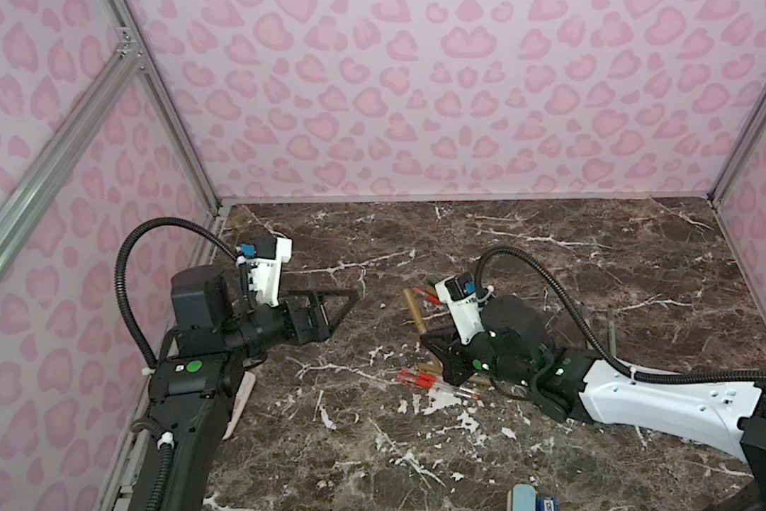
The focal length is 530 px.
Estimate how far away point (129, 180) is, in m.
0.977
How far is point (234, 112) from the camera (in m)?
1.089
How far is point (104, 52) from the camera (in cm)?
89.4
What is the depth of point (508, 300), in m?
0.663
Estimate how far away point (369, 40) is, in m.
0.977
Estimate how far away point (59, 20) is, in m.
0.793
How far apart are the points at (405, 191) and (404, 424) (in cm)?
56.4
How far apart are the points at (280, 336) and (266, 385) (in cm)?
32.2
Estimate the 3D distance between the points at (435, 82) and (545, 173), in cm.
34.8
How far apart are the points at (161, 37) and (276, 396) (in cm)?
67.8
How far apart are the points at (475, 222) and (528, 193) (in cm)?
16.8
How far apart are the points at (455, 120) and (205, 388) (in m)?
0.754
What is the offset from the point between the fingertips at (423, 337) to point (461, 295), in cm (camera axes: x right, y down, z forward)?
5.4, -7.5, -10.5
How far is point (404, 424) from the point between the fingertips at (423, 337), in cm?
18.4
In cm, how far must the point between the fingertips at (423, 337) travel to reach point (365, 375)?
19.9
